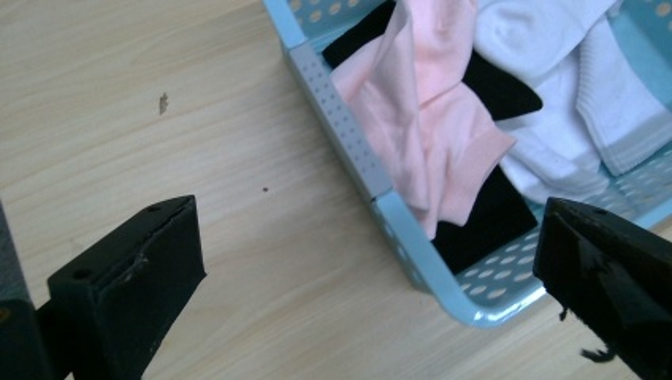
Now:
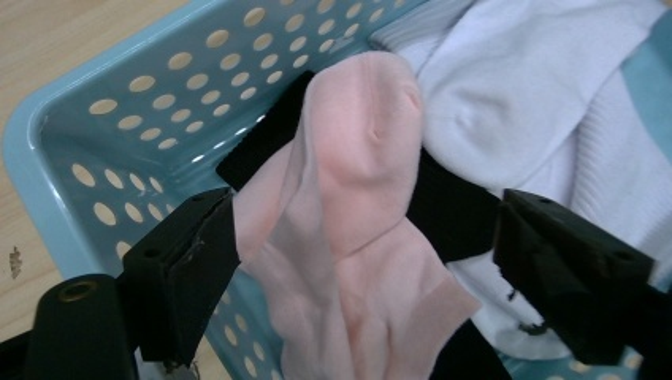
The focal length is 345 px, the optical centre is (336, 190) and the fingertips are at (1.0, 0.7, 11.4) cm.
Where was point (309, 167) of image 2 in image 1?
[400, 34]
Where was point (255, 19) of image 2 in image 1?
out of view
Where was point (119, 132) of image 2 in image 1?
out of view
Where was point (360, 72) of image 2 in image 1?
out of view
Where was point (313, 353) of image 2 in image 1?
[395, 159]
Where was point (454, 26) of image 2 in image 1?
out of view
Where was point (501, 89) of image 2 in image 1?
[528, 9]
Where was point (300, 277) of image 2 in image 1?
[388, 110]
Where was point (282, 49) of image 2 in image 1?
out of view
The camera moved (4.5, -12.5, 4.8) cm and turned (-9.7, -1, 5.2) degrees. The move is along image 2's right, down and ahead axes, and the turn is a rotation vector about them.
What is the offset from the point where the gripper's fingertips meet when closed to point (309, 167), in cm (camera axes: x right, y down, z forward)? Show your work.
Match in image 1: (400, 34)
Lens distortion: small
With the camera's turn undone = (400, 34) rotated by (9.7, 1, -5.2) degrees = (394, -50)
Parallax in y = -50 - 167 = -217 px
Pixels from centre = -50 - 190 = -240 px
Depth = (focal length × move down - pixels from centre × move ahead) / parallax = (345 × (-12.5) - (-240) × 4.8) / (-217) = (-4312.5 - (-1152)) / (-217) = -3160.5 / (-217) = 14.6 cm
Right of the camera = (x - centre x) × depth / focal length = (309 - 336) × 14.6 / 345 = -1.1 cm
Down from the camera = (y - centre y) × depth / focal length = (167 - 190) × 14.6 / 345 = -1.0 cm
Offset = (right, down, depth) - fingertips = (-1.1, -1.0, 14.6) - (1.0, 0.7, 11.4) = (-2.1, -1.7, 3.2) cm
Between the fingers? no
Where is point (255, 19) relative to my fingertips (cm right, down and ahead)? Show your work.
Match in image 1: out of view, so can't triangulate
Estimated depth ≈ 12.3 cm
Right of the camera = (x - centre x) × depth / focal length = (255 - 336) × 12.3 / 345 = -2.9 cm
Down from the camera = (y - centre y) × depth / focal length = (19 - 190) × 12.3 / 345 = -6.1 cm
Offset = (right, down, depth) - fingertips = (-2.9, -6.1, 12.3) - (1.0, 0.7, 11.4) = (-3.9, -6.8, 0.9) cm
Between the fingers? no
